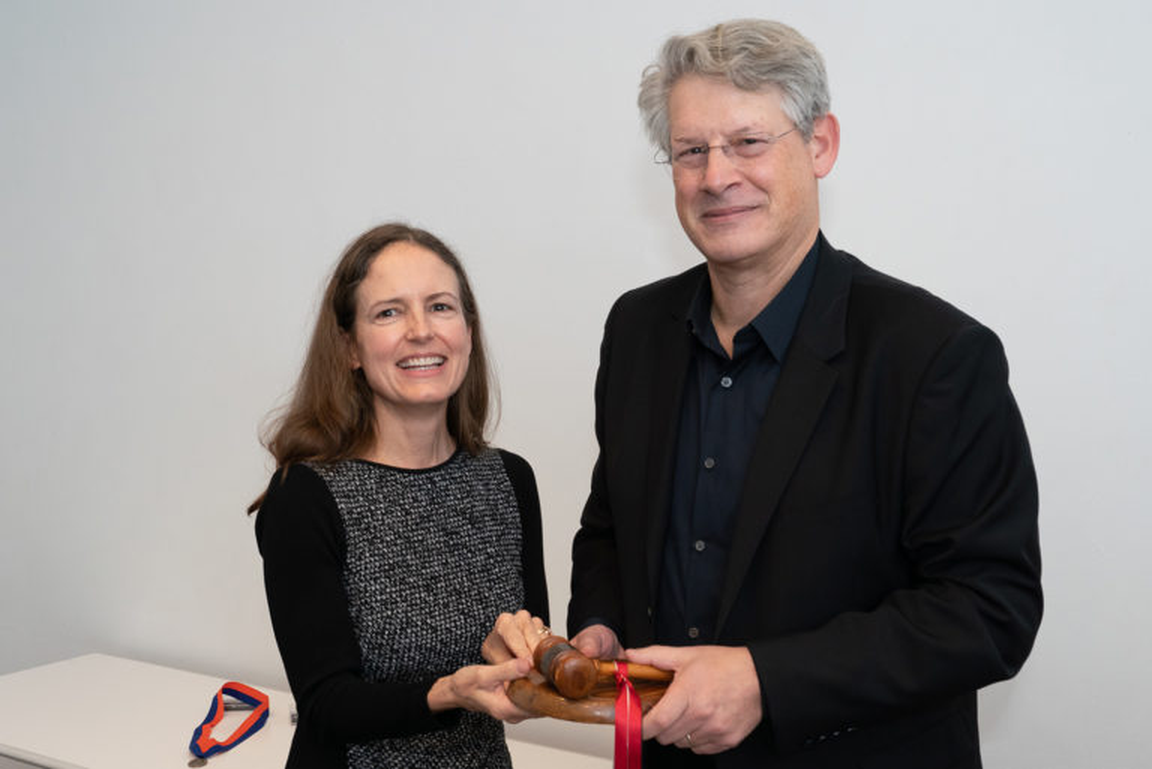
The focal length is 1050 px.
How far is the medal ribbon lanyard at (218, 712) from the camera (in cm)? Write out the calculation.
Edge pixels: (243, 683), (201, 759)
True size ~ 24.2 cm
Size in the image = sqrt((243 - 201)**2 + (759 - 683)**2) = 87 px
Depth = focal length * true size / size in the image = 1050 * 24.2 / 87 = 292.1 cm
